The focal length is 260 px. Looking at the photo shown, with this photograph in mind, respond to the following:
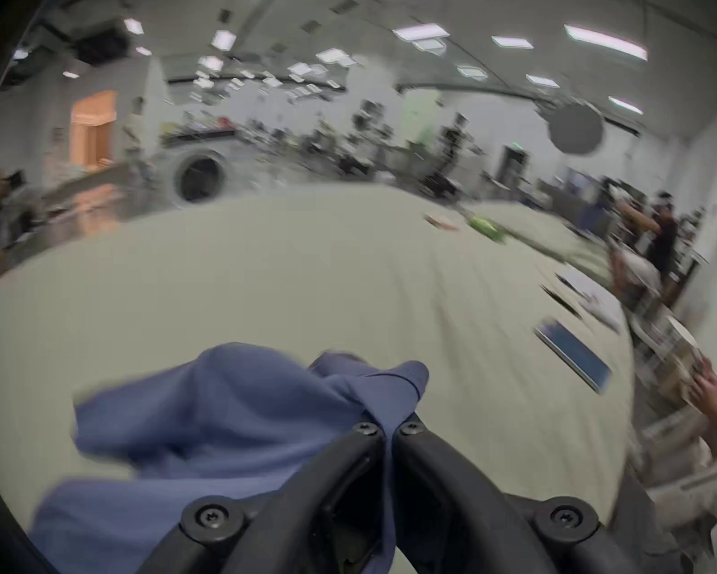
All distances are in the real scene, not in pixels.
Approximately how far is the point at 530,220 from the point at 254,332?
220.1 cm

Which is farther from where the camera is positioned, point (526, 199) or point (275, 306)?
point (526, 199)

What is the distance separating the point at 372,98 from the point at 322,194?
695.4 cm

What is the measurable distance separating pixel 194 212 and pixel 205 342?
1.884ft

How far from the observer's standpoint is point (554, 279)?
0.543 meters

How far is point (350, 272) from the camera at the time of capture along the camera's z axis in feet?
1.449

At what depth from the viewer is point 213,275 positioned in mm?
393

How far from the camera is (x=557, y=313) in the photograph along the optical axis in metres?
0.400

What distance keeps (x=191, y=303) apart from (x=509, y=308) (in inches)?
20.32

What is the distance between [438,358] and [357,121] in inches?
204.58

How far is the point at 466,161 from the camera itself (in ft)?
13.985

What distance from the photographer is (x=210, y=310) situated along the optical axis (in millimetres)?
319

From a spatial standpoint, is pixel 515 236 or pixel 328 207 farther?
pixel 515 236

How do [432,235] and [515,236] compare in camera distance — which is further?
[515,236]

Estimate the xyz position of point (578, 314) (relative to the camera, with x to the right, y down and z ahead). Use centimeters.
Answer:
(46.6, 5.4, 40.8)

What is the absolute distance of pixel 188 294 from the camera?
1.122 feet

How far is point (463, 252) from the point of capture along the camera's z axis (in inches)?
23.26

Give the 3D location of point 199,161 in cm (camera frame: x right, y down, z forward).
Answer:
(-115.8, -89.3, 148.5)

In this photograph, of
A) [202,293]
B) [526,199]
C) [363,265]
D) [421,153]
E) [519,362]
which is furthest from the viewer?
[421,153]

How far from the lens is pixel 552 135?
89.77 inches

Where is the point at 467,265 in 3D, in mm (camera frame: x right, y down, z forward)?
(239, -49, 530)

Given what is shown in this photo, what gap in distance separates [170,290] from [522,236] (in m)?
1.622

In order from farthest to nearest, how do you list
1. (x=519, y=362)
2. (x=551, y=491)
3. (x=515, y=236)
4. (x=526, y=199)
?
(x=526, y=199)
(x=515, y=236)
(x=519, y=362)
(x=551, y=491)
